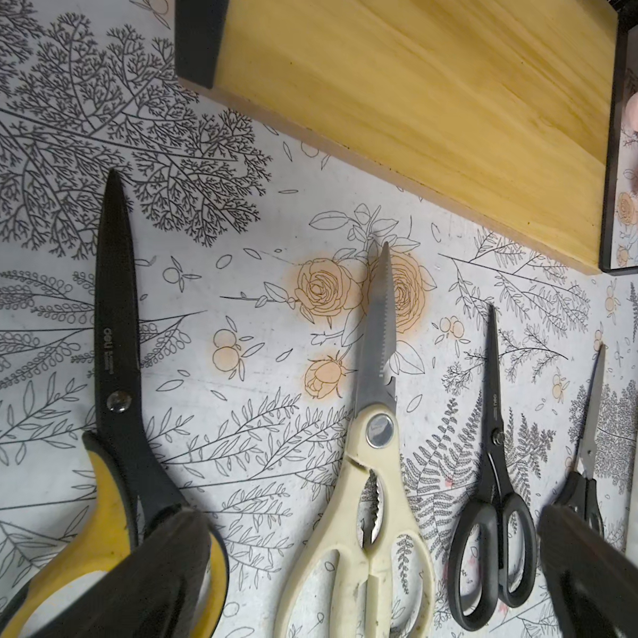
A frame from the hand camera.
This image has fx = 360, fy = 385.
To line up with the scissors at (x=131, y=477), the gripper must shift left.
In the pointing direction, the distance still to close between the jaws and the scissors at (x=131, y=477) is 2.5 cm.
